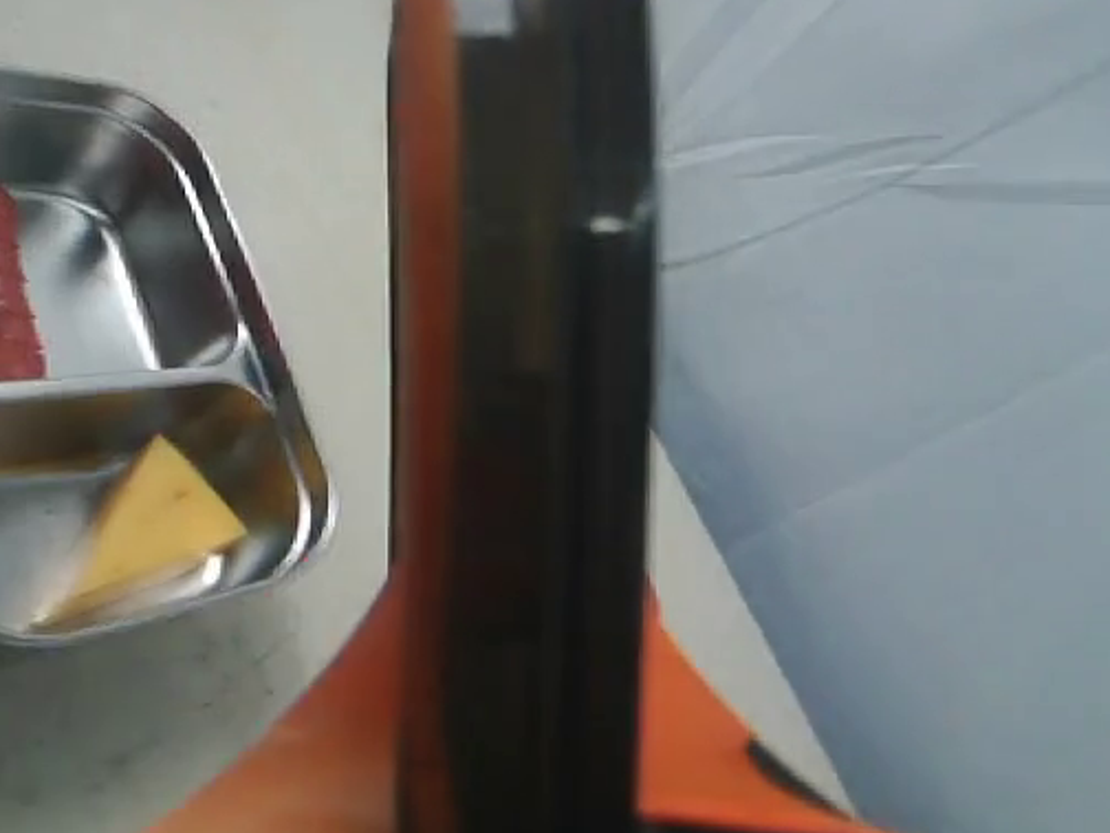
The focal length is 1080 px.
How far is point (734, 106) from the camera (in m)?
0.696
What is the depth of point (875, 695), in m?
0.669
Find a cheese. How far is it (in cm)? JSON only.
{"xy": [164, 518], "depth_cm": 39.3}
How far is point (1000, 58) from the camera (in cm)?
59.2
